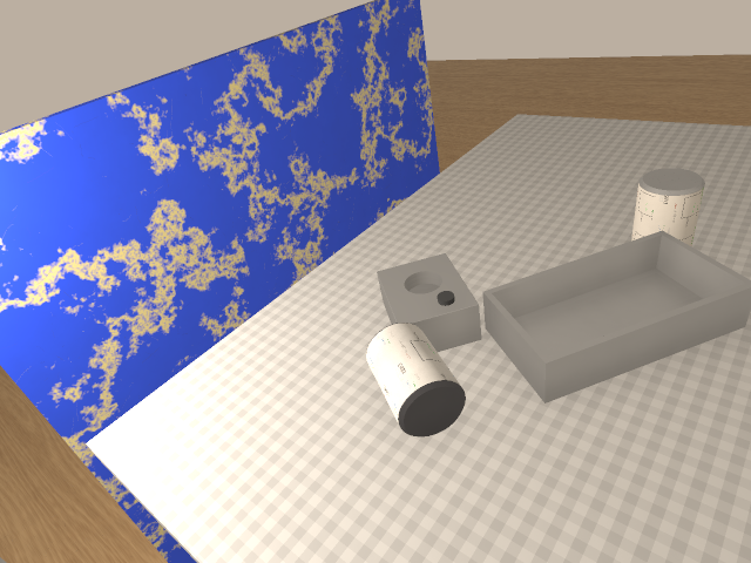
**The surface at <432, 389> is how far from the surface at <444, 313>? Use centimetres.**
13.0

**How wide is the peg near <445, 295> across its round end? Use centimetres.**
2.1

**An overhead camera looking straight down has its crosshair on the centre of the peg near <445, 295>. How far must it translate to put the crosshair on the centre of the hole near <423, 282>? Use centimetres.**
5.1

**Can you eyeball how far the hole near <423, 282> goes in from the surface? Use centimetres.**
2.1

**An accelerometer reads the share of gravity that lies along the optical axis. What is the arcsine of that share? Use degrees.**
34

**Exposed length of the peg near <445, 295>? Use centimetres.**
0.7

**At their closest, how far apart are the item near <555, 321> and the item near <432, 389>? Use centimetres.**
8.1

